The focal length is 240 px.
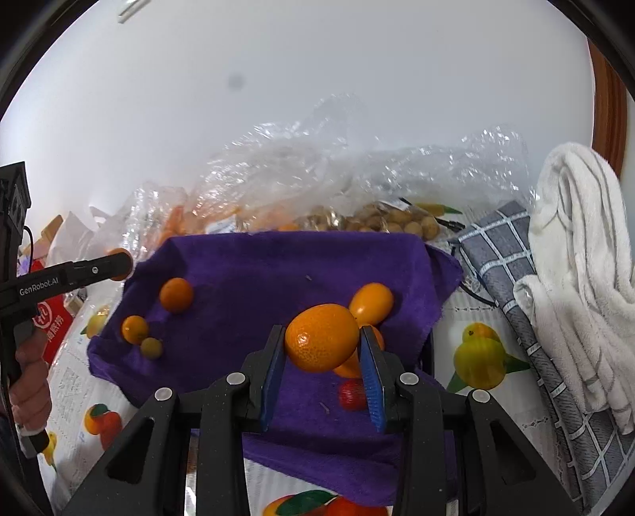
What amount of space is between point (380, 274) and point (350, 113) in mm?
170

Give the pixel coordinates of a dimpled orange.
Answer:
(321, 337)

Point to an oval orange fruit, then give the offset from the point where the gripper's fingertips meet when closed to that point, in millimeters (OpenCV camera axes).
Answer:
[371,303], offset (37, -11, 58)

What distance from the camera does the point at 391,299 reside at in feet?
0.622

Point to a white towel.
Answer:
(575, 254)

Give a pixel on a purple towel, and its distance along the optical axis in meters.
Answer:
(258, 270), 0.272 meters

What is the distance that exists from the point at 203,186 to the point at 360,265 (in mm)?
246

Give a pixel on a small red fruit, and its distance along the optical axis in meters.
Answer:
(351, 395), 0.144 meters

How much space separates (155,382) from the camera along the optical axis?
179 millimetres

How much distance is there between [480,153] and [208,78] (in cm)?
37.0

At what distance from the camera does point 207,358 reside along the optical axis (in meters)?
0.197

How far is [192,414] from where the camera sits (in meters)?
0.061

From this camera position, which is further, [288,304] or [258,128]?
[258,128]

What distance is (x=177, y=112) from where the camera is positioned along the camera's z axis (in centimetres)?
28.8

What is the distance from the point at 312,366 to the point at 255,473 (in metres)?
0.111

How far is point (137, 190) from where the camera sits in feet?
1.008

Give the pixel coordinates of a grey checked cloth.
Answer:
[512, 278]

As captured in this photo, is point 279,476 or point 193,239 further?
point 193,239

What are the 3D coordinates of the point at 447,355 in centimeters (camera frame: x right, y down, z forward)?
(10.1, 6.9, 17.1)

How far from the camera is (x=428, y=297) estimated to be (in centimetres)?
17.4

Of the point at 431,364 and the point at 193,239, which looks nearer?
the point at 431,364

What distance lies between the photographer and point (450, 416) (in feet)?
0.200

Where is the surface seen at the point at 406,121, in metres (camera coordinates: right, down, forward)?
(0.110, -0.195, 0.264)
